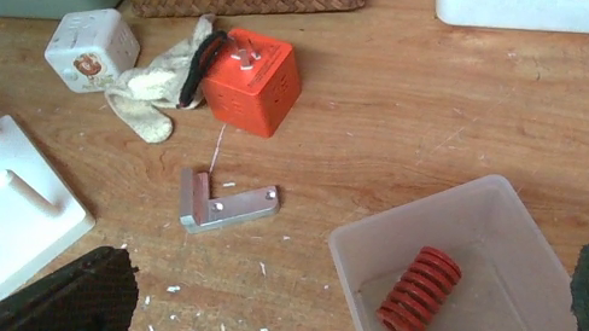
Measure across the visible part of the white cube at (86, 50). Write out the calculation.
Physical span ≈ 7.6 cm
Endpoints: (56, 73), (125, 21)
Span in the image = sqrt((125 - 56)^2 + (73 - 21)^2) = 86 px
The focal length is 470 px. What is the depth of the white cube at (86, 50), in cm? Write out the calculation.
Distance = focal length * physical span / span in the image = 470 * 7.6 / 86 = 41.5 cm
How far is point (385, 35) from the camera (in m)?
0.464
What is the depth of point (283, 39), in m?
0.475
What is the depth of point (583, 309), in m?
0.091
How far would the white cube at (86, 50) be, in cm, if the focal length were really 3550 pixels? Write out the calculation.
Distance = focal length * physical span / span in the image = 3550 * 7.6 / 86 = 313.7 cm
